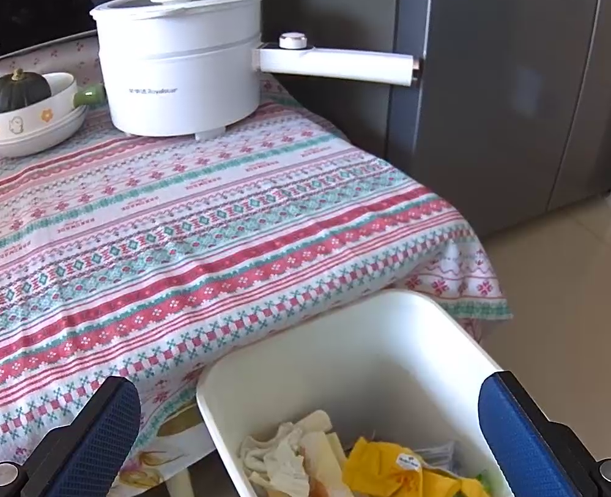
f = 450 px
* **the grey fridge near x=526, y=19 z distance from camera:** 57.9 centimeters.
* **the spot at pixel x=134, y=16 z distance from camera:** 44.7 centimeters.
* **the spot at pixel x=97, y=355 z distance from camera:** 29.4 centimeters.
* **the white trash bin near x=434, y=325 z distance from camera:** 40.2 centimeters.
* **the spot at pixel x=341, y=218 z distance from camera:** 42.5 centimeters.
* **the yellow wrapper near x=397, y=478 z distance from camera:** 35.6 centimeters.
